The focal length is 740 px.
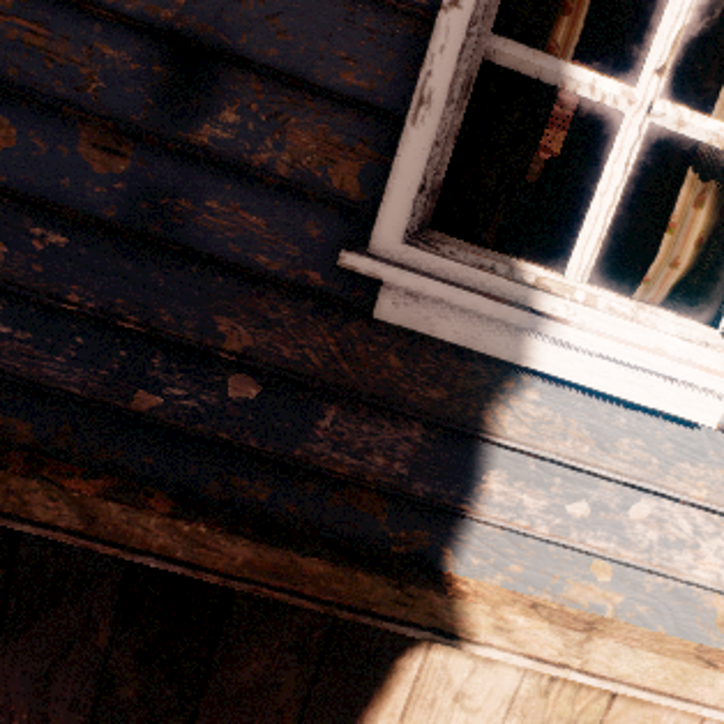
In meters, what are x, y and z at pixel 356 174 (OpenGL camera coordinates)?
(0.00, 0.41, -1.63)

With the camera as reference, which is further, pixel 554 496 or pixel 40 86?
pixel 554 496

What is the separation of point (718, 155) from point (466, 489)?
1024 millimetres

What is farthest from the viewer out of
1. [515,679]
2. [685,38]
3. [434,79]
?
[685,38]

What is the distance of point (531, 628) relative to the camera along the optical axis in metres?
1.81

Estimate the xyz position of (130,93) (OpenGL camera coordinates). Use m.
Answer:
(-0.46, 0.56, -1.66)

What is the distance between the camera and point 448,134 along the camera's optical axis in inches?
63.3

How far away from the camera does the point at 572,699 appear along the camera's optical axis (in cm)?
211

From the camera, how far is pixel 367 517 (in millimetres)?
1897

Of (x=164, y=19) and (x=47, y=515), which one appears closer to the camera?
(x=164, y=19)

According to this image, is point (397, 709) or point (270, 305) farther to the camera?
point (397, 709)

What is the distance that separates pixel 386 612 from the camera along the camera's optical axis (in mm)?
1851

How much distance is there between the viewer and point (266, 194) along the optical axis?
1.69 m

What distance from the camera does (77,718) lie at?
237 centimetres

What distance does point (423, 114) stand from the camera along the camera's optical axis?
5.02 ft

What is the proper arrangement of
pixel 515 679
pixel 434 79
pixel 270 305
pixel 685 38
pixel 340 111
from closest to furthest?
pixel 434 79, pixel 340 111, pixel 270 305, pixel 515 679, pixel 685 38

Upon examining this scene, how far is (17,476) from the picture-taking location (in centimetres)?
188

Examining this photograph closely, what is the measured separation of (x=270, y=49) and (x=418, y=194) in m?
0.42

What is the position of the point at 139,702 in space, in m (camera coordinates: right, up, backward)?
(-0.61, -0.98, -2.32)

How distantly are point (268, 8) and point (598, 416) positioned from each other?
1.15 meters

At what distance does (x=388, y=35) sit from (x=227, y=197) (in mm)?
492

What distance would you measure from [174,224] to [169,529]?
71cm

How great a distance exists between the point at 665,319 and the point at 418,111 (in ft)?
2.40
